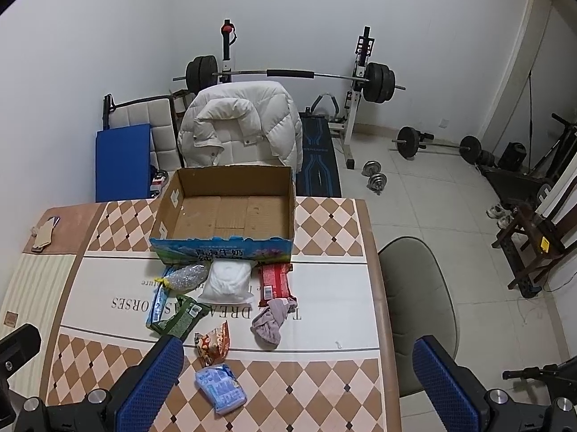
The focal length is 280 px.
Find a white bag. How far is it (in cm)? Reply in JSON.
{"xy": [231, 283], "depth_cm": 55.3}
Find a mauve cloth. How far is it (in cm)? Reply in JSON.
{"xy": [271, 321], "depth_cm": 55.6}
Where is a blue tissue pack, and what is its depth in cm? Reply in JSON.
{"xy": [222, 388], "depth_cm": 45.9}
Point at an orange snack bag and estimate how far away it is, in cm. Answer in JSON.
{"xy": [213, 341], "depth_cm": 52.4}
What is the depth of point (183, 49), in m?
1.482
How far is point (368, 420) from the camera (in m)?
0.463
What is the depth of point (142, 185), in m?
1.042
